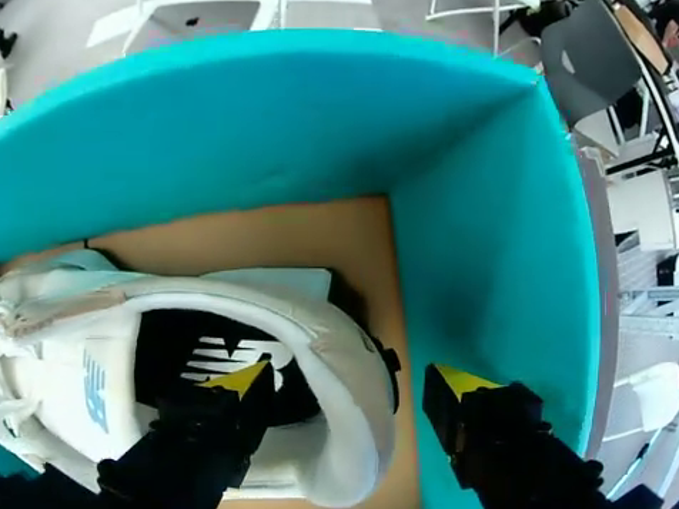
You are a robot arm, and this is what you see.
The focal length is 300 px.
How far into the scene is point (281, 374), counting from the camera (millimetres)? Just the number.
128
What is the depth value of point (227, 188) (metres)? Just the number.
0.129
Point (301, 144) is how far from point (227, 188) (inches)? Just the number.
2.0
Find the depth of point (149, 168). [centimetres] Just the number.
8.7
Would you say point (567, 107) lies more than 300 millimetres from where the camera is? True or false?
True
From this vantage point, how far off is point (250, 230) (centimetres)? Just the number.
17.4
